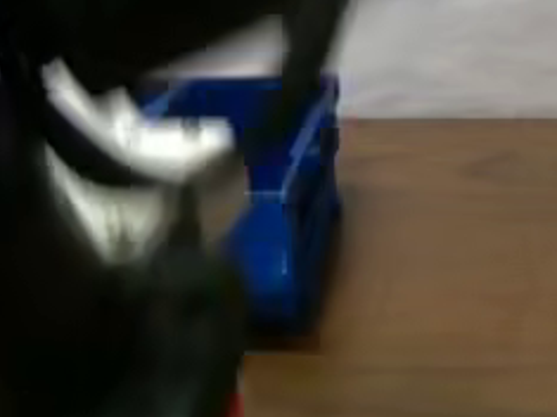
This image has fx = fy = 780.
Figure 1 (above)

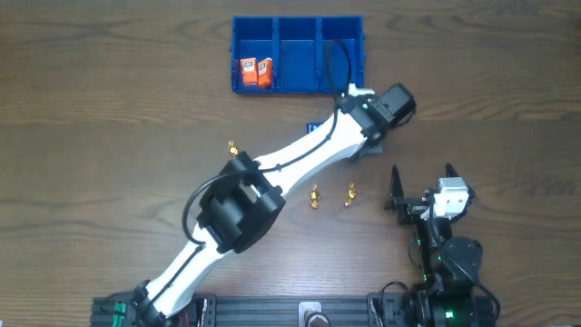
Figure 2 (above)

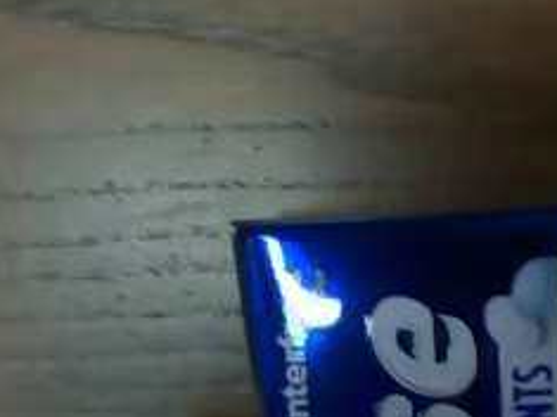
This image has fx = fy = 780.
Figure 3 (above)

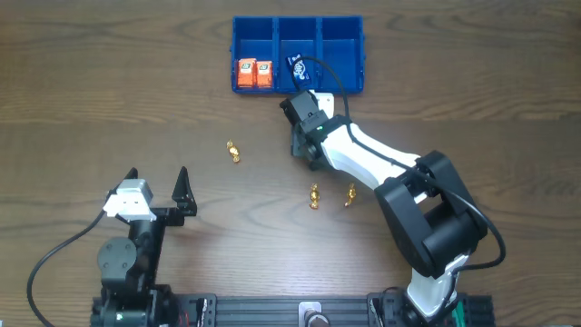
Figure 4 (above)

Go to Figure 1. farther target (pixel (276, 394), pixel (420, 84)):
Pixel (420, 84)
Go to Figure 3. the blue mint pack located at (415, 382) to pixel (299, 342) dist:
1.3 centimetres
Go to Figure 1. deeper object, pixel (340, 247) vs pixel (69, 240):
Pixel (340, 247)
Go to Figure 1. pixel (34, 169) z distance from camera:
16.3 centimetres
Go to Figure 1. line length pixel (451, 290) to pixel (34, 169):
28.9 centimetres
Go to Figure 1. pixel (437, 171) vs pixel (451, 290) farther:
Pixel (437, 171)
